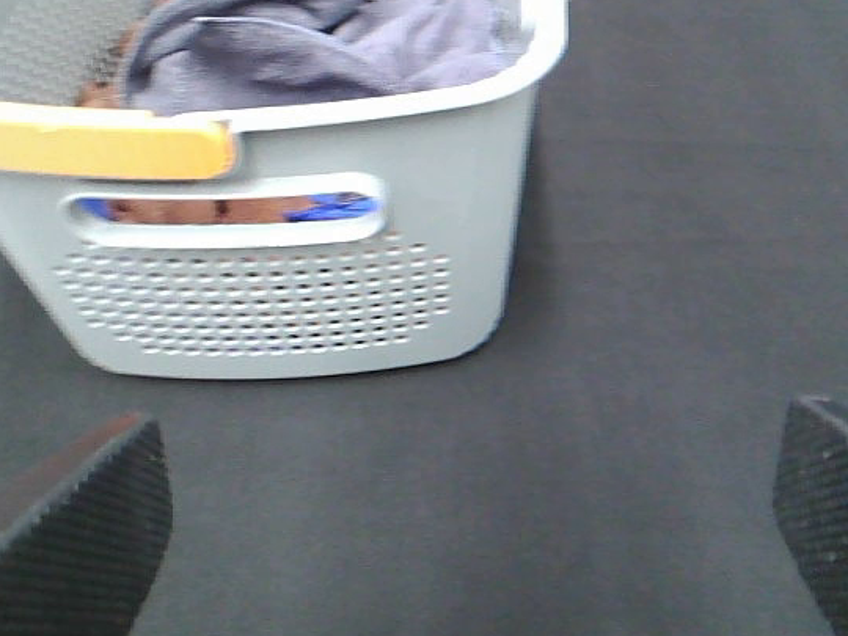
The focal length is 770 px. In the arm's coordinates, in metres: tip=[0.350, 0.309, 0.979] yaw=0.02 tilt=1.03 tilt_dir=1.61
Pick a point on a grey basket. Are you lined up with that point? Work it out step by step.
Grey basket: pixel (285, 294)
Spot straight below the gripper: below the image
Gap right in the image ~ -0.082 m
Gap up in the image ~ 0.151 m
Image right, in the arm's axes = (cos(yaw), sin(yaw)) = (cos(0.02), sin(0.02)) = (1.000, 0.020)
Image up, in the arm's axes = (-sin(yaw), cos(yaw)) = (-0.020, 1.000)
Move = gap right * image right + gap up * image up = -0.082 * (1.000, 0.020) + 0.151 * (-0.020, 1.000) = (-0.085, 0.149) m
New position = tip + move = (0.350, 0.309) + (-0.085, 0.149) = (0.265, 0.458) m
Distance to move = sqrt((-0.085)**2 + 0.149**2) = 0.172 m
Lined up (within 0.02 m)? 0.172 >= 0.02, so no
